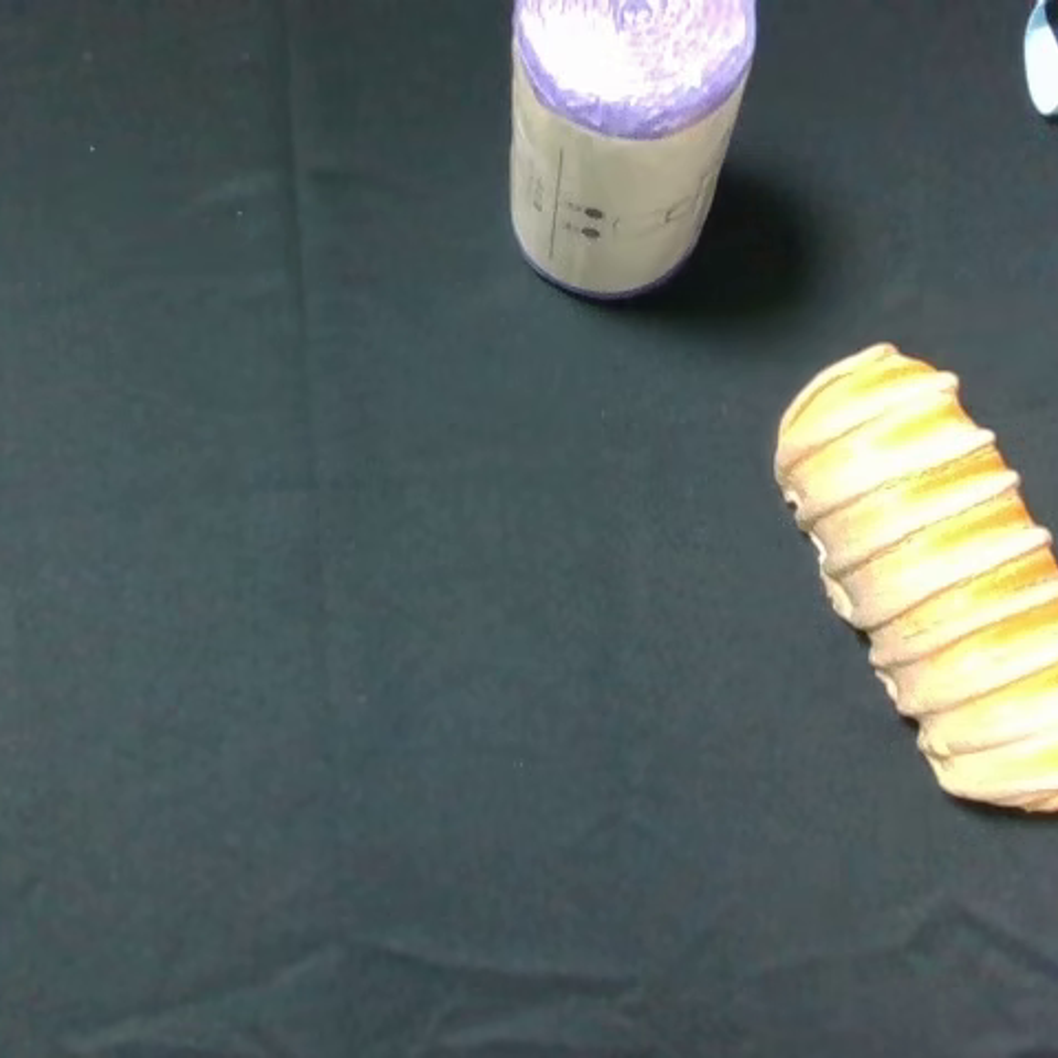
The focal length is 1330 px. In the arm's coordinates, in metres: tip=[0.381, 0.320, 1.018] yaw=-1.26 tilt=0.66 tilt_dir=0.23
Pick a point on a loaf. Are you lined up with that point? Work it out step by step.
Loaf: pixel (951, 578)
Where the gripper would land, going straight down: (426, 879)
Error right in the picture: about 0.149 m
Error up in the picture: about 0.081 m
Picture right, in the arm's axes = (cos(yaw), sin(yaw)) = (cos(-1.26), sin(-1.26)) = (0.306, -0.952)
Picture up, in the arm's axes = (-sin(yaw), cos(yaw)) = (0.952, 0.306)
Move = error right * picture right + error up * picture up = 0.149 * (0.306, -0.952) + 0.081 * (0.952, 0.306) = (0.123, -0.117) m
New position = tip + move = (0.381, 0.320) + (0.123, -0.117) = (0.504, 0.203) m
Distance to move = sqrt(0.123^2 + (-0.117)^2) = 0.170 m
Lined up (within 0.02 m)? 0.170 >= 0.02, so no
